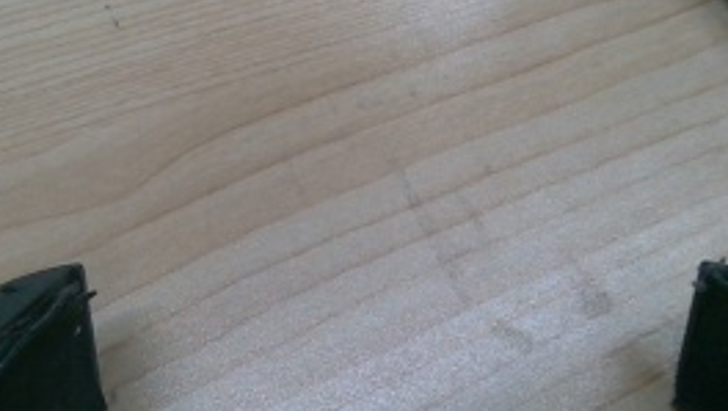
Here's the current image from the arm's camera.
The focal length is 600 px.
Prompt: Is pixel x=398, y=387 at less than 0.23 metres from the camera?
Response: Yes

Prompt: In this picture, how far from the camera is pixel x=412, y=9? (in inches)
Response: About 5.5 inches

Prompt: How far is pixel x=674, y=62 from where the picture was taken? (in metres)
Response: About 0.135 metres

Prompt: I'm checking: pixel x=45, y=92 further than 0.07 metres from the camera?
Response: Yes

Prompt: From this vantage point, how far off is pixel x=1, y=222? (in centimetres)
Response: About 10.8 centimetres

